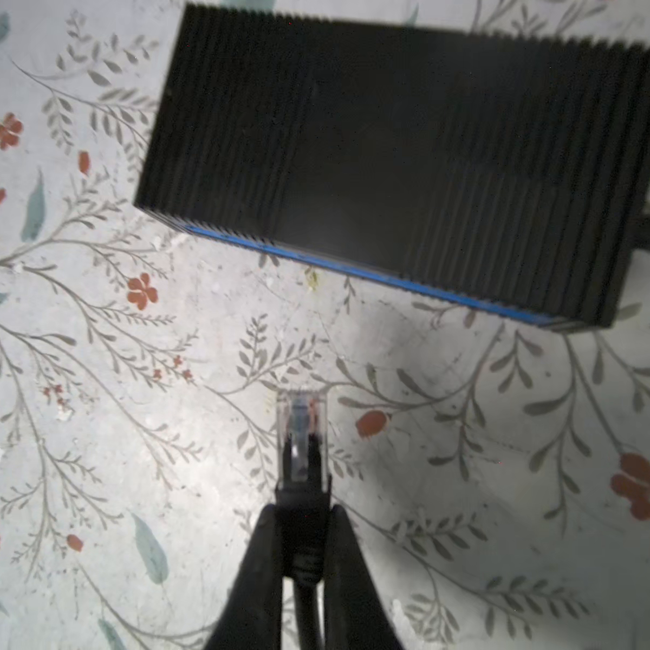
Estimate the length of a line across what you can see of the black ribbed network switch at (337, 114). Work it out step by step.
Real size: about 13.9 cm
Edge pixels: (169, 70), (645, 196)
Size in pixels = sqrt((645 - 169)^2 + (196 - 70)^2) = 492 px
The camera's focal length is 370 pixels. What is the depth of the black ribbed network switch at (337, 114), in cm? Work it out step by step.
Depth = focal length * real size / size in pixels = 370 * 13.9 / 492 = 10.5 cm
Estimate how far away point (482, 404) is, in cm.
11.7
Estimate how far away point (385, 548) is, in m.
0.121
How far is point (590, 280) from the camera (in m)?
0.088
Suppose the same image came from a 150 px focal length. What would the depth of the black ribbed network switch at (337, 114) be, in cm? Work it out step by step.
Depth = focal length * real size / size in pixels = 150 * 13.9 / 492 = 4.2 cm
